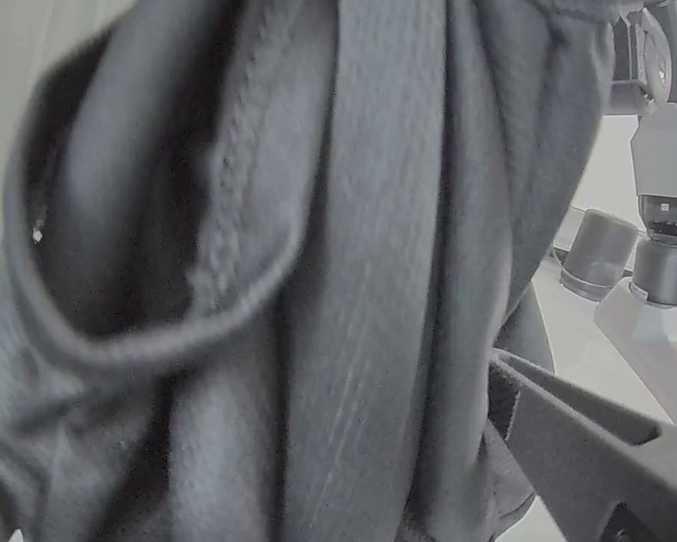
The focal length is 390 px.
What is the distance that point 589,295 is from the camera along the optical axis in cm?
199.3

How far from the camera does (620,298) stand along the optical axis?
1.432 ft

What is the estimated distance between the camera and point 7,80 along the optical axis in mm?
564

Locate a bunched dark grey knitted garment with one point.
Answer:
[306,193]

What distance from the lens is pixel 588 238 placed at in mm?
1922
